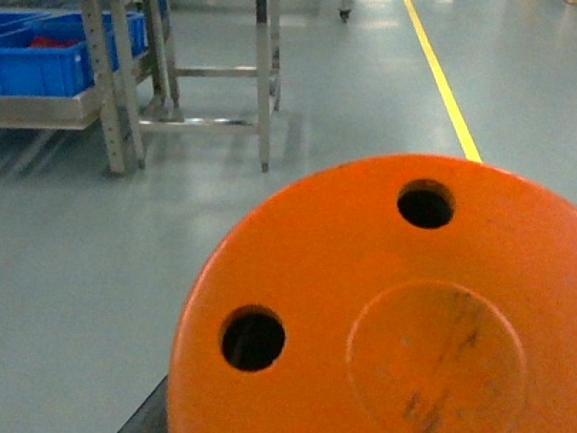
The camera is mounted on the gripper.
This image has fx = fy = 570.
What's the distance between the spot at pixel 560,416 and the orange cap seen at 453,352? A rough figure will do.

14 millimeters

How far does the orange cap seen at 453,352 lie from the point of view of this shot?
Options: 73 millimeters | 128 millimeters

73 millimeters

Which is closest to the camera between the spot at pixel 469,426 and the spot at pixel 160,23?
Options: the spot at pixel 160,23 | the spot at pixel 469,426

the spot at pixel 469,426

what is distance of the spot at pixel 560,416 to the camera
Options: 36 millimeters | 68 millimeters

68 millimeters

Give the 3D distance separating the spot at pixel 322,362 and the spot at pixel 215,409. A rough figure will do.

14 millimeters

Where along the depth axis is the spot at pixel 389,245, counting from the camera?
Options: 137 millimeters | 81 millimeters

81 millimeters

